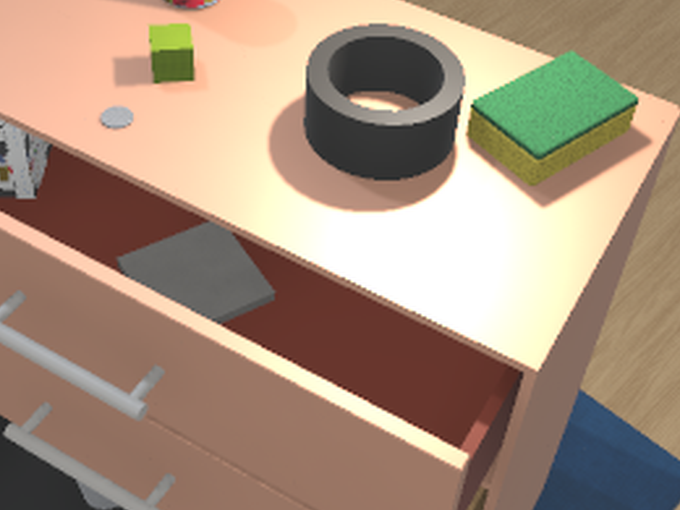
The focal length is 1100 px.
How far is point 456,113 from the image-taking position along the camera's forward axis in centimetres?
70.0

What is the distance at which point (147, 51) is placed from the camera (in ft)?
2.56

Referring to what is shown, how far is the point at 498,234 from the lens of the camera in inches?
26.81

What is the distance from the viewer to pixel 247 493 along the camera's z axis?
0.73m

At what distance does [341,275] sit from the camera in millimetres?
651

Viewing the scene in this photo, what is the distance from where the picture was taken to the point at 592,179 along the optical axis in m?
0.72

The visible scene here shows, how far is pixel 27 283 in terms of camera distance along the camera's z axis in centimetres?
69.9

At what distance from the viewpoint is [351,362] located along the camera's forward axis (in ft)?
2.51
